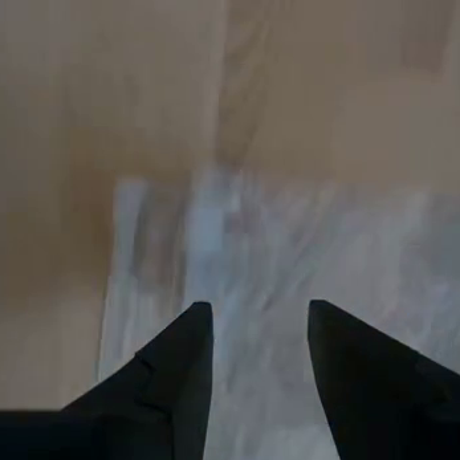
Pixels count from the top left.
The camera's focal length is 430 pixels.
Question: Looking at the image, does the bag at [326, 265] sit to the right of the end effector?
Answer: yes

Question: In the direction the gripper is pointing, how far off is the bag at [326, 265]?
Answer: 1.8 in

